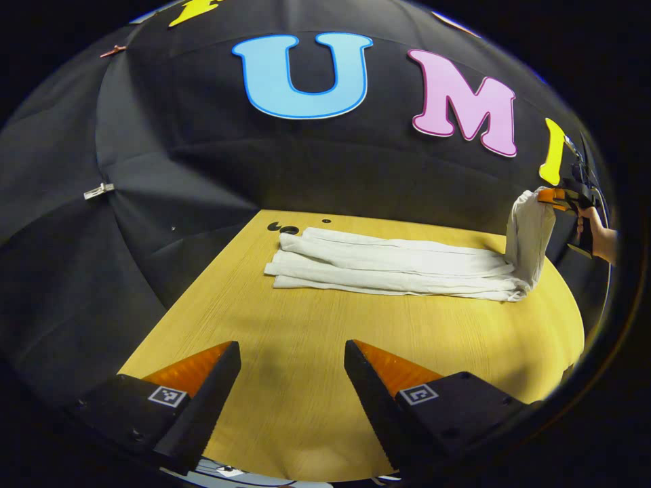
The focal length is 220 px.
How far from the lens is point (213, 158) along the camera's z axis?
535mm

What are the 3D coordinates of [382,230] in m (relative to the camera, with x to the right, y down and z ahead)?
(0.170, -0.044, 0.625)

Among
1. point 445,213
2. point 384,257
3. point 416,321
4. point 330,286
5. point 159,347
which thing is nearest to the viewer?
point 159,347

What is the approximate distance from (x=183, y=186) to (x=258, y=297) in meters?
0.497

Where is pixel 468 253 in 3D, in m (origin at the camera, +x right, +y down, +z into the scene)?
(0.409, 0.028, 0.519)

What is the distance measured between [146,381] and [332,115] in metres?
0.568

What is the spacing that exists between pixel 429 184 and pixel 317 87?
40.6 cm

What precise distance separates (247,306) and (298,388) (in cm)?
19.0

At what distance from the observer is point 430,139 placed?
44.5 cm

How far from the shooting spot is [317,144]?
1.636 ft

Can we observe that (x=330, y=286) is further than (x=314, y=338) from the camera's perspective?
Yes

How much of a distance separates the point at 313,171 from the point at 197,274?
591 mm

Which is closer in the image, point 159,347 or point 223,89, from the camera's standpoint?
point 159,347

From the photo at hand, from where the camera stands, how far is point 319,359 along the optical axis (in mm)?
267

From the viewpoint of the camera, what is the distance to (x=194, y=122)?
435mm

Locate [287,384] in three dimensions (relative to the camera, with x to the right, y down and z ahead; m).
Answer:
(-0.040, 0.209, 0.225)

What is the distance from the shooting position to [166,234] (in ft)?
1.935

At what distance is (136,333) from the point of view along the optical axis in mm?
495

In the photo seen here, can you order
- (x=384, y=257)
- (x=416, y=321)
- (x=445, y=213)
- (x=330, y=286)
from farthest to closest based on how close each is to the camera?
(x=445, y=213), (x=384, y=257), (x=330, y=286), (x=416, y=321)

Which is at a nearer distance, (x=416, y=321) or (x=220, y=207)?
(x=416, y=321)

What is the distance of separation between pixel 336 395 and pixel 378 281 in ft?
0.861

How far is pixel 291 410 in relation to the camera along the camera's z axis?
0.188 meters

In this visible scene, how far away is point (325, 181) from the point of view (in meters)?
0.594
